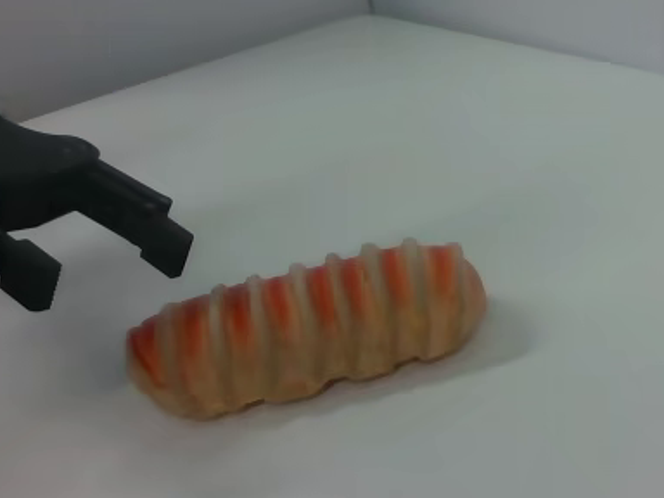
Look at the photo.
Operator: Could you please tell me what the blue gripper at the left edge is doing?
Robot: The gripper at the left edge is actually black, and it isn't holding anything.
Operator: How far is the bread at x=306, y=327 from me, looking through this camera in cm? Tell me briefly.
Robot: The depth is 40.1 cm.
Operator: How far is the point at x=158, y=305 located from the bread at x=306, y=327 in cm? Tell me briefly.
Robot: Approximately 14.3 cm.
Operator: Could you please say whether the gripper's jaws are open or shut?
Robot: They are open.
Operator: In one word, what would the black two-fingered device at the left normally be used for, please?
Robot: Gripping
